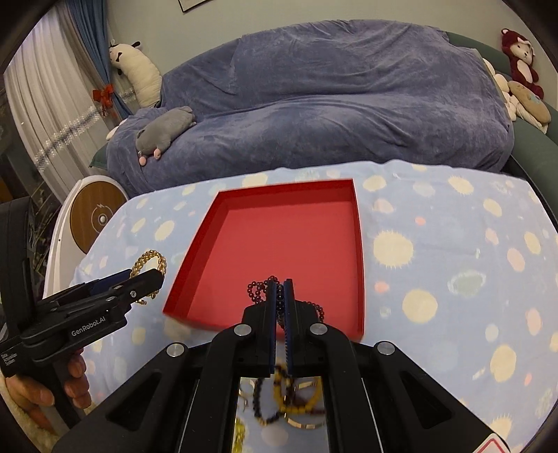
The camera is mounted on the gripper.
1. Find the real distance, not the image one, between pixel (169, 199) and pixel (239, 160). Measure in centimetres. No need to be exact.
44 cm or so.
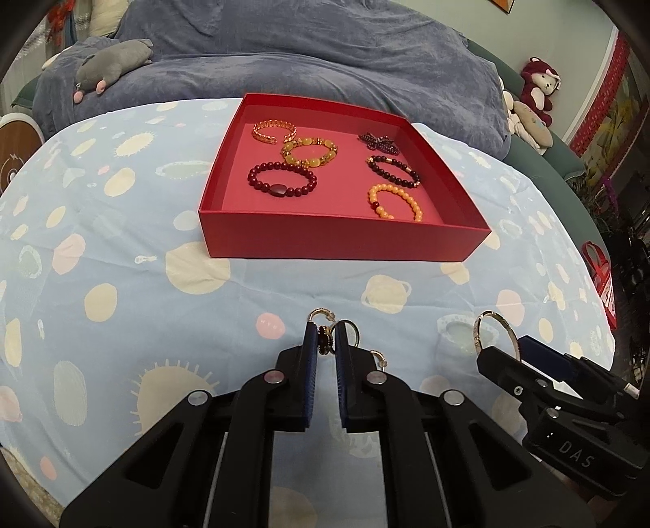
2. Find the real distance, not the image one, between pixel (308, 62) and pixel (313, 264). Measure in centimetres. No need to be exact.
99 cm or so.
